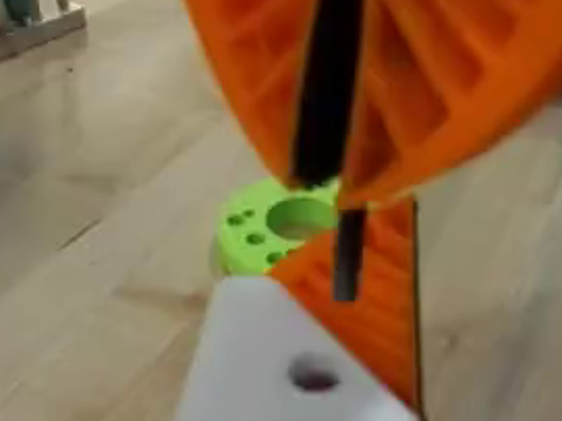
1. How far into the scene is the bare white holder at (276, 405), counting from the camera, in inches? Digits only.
4.1
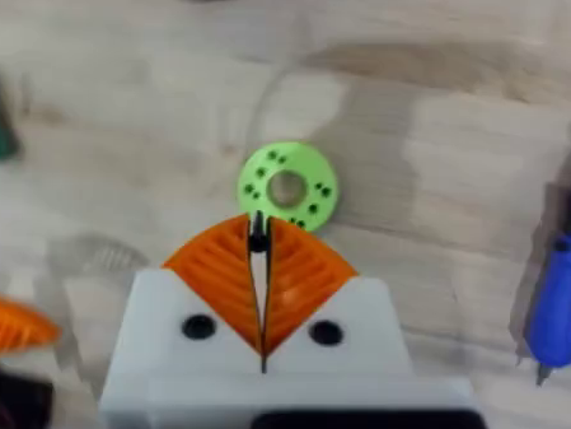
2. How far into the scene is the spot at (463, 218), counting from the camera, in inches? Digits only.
17.4
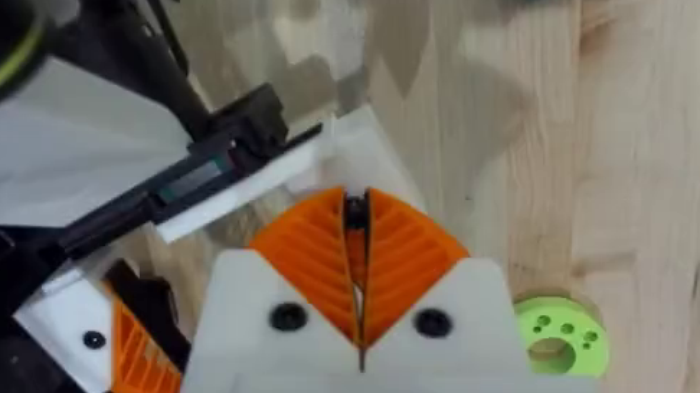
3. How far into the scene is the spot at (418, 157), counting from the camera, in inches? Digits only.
14.8
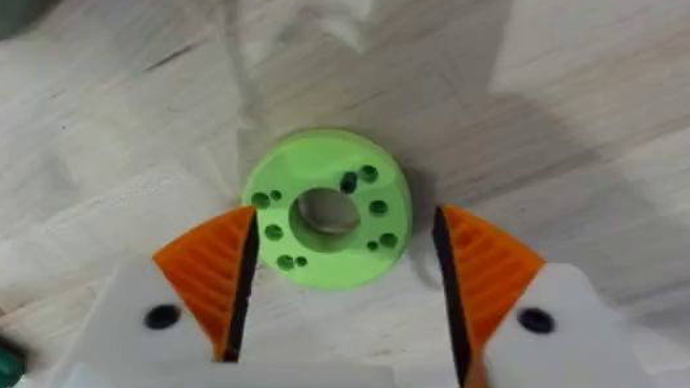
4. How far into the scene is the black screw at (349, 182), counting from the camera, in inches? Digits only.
9.0
